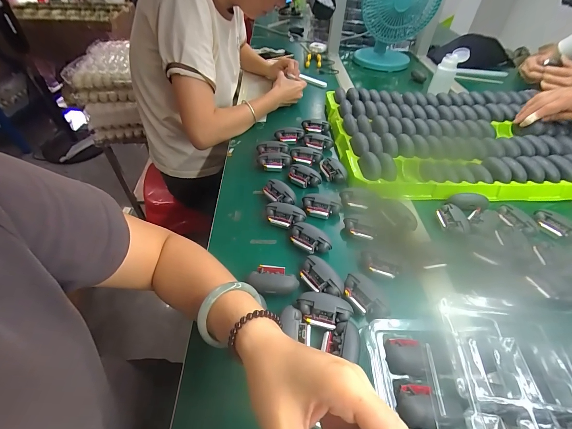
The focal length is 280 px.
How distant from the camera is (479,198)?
0.461 meters

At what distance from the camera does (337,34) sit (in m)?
0.852

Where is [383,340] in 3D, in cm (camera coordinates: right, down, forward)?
(10.4, 13.5, 29.7)

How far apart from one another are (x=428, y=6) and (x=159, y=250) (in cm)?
96.7

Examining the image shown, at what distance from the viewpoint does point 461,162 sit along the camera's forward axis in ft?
1.703

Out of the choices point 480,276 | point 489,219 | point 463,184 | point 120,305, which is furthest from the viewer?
point 120,305

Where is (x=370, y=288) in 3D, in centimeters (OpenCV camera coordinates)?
(10.2, 9.1, 33.8)

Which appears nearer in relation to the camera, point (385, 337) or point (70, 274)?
point (70, 274)

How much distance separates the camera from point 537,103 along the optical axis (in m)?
0.580

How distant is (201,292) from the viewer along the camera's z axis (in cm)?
27.3

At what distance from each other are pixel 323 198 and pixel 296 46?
0.842m

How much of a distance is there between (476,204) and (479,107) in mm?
343

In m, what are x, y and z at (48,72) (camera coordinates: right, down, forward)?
(-1.709, -1.021, 2.000)

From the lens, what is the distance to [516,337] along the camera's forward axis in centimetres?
27.9

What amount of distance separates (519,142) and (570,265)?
0.281 meters

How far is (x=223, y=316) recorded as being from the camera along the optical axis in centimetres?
25.9

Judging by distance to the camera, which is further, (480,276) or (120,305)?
(120,305)

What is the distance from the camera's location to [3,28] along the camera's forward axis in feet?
4.375

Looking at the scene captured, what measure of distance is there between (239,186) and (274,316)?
297 mm

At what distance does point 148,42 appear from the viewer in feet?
1.795

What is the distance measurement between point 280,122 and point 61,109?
181.8 cm

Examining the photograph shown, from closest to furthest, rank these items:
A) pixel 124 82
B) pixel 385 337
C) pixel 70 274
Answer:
pixel 70 274
pixel 385 337
pixel 124 82

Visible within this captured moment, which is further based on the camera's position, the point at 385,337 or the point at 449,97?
the point at 449,97
